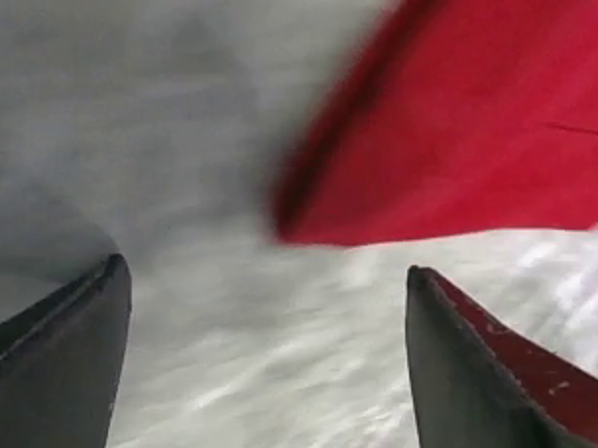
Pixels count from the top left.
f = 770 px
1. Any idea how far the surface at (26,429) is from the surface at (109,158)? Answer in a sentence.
The distance is about 5 centimetres.
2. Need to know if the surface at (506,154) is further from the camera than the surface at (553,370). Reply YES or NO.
YES
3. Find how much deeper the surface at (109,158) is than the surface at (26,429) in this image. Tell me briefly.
About 3 centimetres further away.
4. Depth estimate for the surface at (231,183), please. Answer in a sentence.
I'd estimate 15 centimetres.
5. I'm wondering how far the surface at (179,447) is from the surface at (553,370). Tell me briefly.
Close to 14 centimetres.
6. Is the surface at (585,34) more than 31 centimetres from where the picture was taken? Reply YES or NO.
NO
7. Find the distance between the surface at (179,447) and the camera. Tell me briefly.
Around 21 centimetres.
